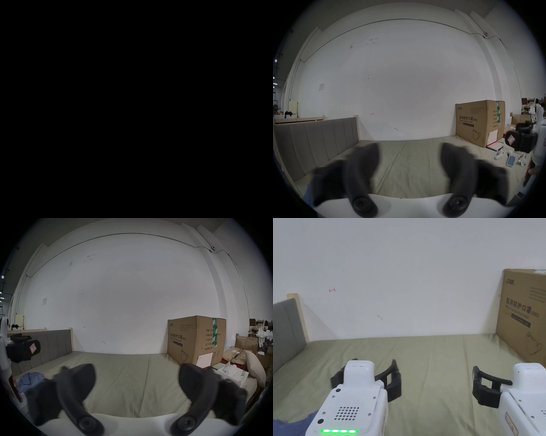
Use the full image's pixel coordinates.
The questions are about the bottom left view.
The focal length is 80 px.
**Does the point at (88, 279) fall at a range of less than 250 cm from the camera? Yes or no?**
yes

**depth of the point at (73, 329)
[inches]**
42.6 in

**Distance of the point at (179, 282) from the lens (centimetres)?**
113.8 cm

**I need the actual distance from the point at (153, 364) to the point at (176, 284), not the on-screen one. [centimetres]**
124.0 cm

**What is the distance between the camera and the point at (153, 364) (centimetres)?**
79.5 cm

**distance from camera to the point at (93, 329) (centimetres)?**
110.0 cm

